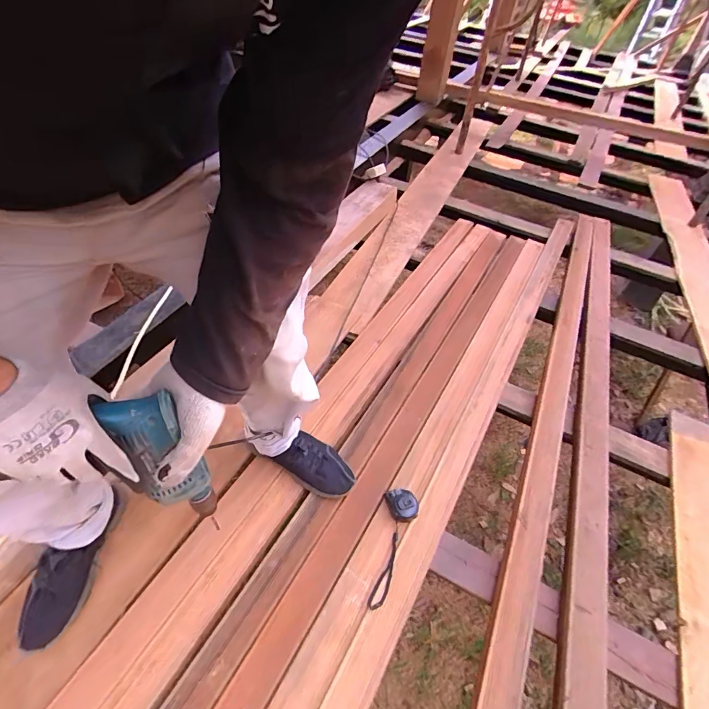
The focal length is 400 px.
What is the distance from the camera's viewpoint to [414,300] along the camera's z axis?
139.9 cm

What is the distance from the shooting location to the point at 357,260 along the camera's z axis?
1612mm

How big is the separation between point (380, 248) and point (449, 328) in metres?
0.49

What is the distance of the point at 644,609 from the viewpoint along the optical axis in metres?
1.69

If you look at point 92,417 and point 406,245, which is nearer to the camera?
point 92,417

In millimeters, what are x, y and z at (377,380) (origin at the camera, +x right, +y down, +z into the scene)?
(66, 74, 1167)

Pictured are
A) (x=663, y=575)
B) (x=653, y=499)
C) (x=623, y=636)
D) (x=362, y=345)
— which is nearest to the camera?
(x=623, y=636)

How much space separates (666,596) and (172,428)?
2199 millimetres

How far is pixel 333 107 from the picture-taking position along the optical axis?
10.87 inches

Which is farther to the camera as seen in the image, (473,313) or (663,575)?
(663,575)

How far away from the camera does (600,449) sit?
109.5 cm

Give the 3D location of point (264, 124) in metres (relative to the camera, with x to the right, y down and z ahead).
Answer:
(-0.065, -0.165, 0.291)

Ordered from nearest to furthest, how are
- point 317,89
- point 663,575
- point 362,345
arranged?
point 317,89
point 362,345
point 663,575

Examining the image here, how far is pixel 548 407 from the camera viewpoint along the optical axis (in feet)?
3.88

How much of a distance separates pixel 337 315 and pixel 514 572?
864 millimetres

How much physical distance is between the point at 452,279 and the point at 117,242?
1.29 metres

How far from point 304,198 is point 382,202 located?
1.65 metres

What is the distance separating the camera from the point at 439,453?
97.4 cm

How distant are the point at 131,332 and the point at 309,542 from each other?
70.1 cm

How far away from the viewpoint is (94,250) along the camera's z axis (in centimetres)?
42.4

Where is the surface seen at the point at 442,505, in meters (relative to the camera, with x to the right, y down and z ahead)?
(0.198, 0.339, 0.906)

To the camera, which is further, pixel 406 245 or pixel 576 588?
pixel 406 245

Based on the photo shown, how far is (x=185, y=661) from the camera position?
0.69 metres
